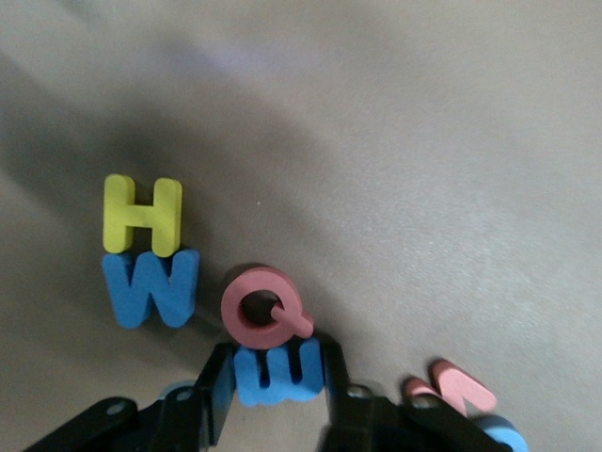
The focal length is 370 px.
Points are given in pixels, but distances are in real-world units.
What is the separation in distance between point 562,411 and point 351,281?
10.8 cm

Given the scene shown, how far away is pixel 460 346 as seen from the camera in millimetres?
155

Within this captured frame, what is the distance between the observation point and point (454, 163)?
14.8cm

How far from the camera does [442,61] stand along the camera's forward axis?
14.5cm

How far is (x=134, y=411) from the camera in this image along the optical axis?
0.108 meters

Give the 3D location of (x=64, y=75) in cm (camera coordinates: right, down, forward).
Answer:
(-10.0, -6.4, 15.1)

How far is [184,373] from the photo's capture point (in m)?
0.160

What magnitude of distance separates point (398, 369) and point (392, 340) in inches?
0.52

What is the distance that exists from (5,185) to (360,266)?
0.157m

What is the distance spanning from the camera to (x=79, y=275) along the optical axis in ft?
0.519

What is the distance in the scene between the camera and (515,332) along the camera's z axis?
6.03 inches

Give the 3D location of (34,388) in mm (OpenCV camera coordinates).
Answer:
(-122, 73, 163)

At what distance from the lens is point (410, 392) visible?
153 millimetres

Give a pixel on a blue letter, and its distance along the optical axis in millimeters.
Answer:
(280, 371), 151 millimeters

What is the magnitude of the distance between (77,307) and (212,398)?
8.1 cm
